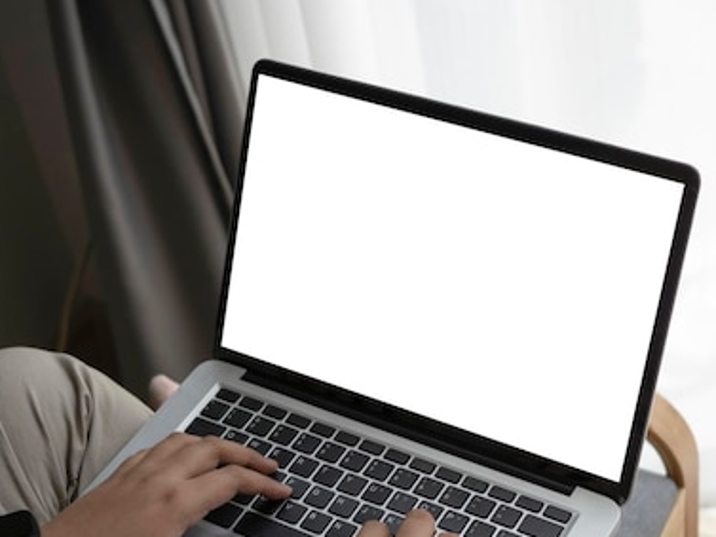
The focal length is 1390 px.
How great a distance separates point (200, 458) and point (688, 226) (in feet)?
1.29

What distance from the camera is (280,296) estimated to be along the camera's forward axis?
45.1 inches

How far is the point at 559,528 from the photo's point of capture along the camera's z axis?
101cm

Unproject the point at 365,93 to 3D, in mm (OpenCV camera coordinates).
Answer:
(6, -134, 1069)

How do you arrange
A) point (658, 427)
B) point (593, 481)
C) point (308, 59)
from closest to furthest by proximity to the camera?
point (593, 481)
point (658, 427)
point (308, 59)

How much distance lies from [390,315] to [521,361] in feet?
0.39

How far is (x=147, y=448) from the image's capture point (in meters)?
1.10

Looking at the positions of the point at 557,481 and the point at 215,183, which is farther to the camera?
the point at 215,183

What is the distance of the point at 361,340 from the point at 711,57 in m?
0.45

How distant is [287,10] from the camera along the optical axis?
1.51m

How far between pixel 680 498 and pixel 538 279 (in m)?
0.36

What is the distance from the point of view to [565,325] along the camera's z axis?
102cm

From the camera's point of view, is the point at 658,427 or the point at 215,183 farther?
the point at 215,183

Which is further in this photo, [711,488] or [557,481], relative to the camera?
[711,488]

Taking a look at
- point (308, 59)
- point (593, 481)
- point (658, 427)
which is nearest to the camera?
point (593, 481)

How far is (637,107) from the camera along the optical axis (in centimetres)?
136

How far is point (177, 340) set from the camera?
68.1 inches

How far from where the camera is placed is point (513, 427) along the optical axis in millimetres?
1053

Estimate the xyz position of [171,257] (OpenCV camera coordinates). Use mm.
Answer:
(-223, -14, 1683)

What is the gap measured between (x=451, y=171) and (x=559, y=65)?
0.37 m

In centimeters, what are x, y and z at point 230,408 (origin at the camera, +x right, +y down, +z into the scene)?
(-10, 12, 114)

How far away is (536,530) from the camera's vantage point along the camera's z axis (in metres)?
1.01

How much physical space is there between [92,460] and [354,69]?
57cm
